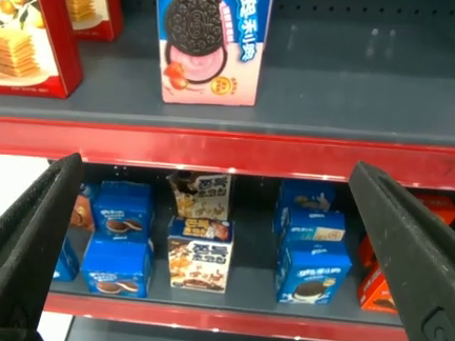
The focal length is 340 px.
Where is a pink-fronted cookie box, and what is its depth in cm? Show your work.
Pixel: (213, 25)
Opposite edges: (160, 49), (263, 49)
Size in the image = 263 - 160 = 103 px
Actual size ~ 9.5 cm
Distance = focal length * actual size / size in the image = 340 * 9.5 / 103 = 31.4 cm
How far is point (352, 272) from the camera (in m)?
0.683
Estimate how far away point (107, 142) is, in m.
0.332
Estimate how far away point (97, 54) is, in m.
0.425
